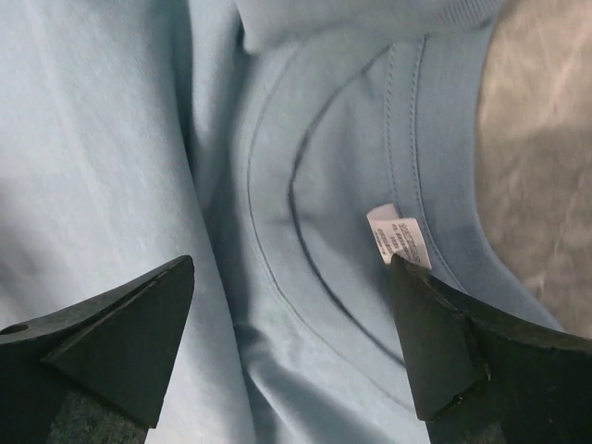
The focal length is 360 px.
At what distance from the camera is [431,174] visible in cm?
12.8

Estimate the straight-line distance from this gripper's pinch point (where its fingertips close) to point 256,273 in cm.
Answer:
4.3

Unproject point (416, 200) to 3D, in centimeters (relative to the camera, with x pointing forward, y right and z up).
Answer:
(13.4, 4.2, 0.7)

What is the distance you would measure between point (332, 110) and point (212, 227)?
0.091 m

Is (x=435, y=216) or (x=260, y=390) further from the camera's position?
(x=260, y=390)

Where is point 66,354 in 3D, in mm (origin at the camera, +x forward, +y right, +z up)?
(70, -46, -26)

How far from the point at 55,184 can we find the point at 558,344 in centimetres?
28.1

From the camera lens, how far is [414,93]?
0.120 meters

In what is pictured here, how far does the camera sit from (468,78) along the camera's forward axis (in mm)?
112

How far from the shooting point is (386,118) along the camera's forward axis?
0.420 ft

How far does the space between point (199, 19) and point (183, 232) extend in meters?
0.090

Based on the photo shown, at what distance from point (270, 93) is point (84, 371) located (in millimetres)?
112

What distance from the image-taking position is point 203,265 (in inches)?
7.02

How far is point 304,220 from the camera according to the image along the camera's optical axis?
0.528 feet

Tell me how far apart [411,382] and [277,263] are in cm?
8.3

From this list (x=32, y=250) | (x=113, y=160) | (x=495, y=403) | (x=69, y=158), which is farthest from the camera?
(x=32, y=250)

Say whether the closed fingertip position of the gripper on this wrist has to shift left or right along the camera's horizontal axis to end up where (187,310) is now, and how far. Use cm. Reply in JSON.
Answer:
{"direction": "left", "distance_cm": 4.0}

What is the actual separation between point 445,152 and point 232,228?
106 mm

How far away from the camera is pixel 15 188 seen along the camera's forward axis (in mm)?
269

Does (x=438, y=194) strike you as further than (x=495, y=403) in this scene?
Yes

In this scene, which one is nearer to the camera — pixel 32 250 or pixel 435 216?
pixel 435 216

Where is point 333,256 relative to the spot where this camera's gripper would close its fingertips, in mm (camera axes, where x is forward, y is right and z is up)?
(12, 19, 2)

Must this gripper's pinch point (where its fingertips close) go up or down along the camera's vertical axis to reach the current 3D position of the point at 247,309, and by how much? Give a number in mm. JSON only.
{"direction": "down", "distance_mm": 31}

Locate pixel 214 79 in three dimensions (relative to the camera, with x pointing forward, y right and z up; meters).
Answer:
(0.146, -0.036, 0.057)

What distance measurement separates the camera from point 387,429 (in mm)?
190

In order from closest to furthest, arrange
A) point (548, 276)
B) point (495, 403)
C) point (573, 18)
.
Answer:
point (495, 403) < point (573, 18) < point (548, 276)

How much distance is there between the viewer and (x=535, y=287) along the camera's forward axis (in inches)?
5.02
